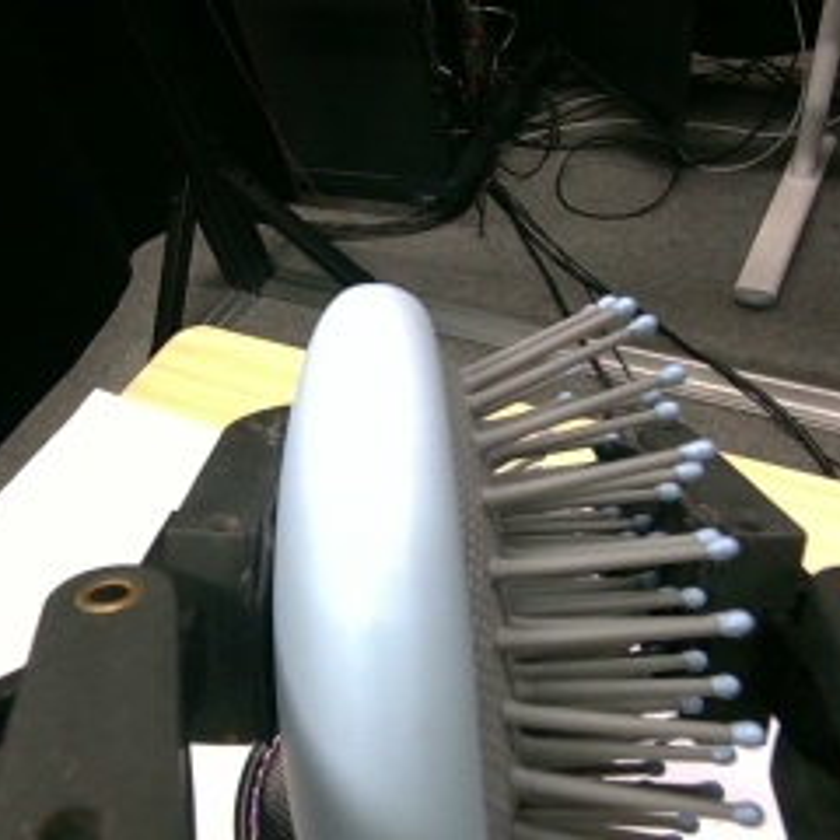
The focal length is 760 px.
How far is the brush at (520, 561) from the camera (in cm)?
7.7
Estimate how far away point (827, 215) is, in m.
1.419
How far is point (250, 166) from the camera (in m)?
1.490
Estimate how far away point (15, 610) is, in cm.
44.2
